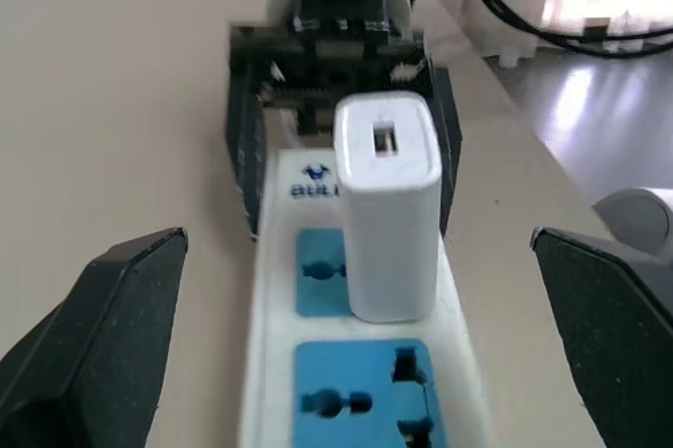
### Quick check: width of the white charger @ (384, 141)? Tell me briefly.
Probably around 0.8 inches.

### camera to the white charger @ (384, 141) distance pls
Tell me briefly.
The white charger @ (384, 141) sits about 4.8 inches away.

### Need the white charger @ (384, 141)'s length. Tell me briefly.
Around 2.2 inches long.

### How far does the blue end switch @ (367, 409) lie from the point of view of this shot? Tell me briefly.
4.8 inches or so.

